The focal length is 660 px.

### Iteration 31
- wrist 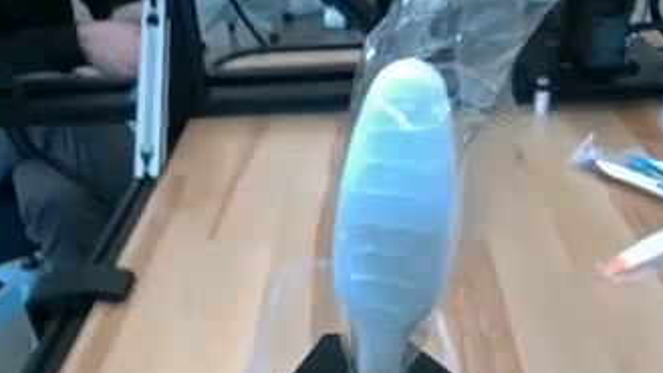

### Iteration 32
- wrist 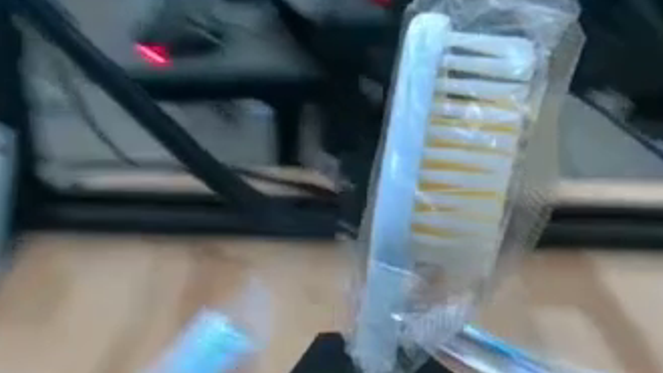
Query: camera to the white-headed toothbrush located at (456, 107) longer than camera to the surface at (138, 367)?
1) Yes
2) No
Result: 2) No
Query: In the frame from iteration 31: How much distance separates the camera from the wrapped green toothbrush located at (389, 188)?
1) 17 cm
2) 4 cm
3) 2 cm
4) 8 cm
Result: 4) 8 cm
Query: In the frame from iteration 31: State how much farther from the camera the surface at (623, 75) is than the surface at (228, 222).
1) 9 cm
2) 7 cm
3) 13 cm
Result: 3) 13 cm
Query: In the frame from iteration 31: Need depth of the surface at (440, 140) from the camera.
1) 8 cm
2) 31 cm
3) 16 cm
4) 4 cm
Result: 1) 8 cm
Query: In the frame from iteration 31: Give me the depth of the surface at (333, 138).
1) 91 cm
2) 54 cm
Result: 2) 54 cm
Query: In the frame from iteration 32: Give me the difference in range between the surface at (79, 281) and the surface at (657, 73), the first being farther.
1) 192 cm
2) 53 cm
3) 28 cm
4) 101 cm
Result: 3) 28 cm
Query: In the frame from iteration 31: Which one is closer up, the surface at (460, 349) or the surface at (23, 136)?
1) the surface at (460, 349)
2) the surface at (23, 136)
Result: 1) the surface at (460, 349)
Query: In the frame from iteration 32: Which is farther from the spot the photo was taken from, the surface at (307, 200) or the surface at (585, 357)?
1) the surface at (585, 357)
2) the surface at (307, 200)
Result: 2) the surface at (307, 200)
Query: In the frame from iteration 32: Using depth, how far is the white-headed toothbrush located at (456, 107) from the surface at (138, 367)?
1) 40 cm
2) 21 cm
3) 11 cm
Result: 1) 40 cm
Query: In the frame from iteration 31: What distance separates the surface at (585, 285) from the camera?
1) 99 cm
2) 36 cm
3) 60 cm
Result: 2) 36 cm
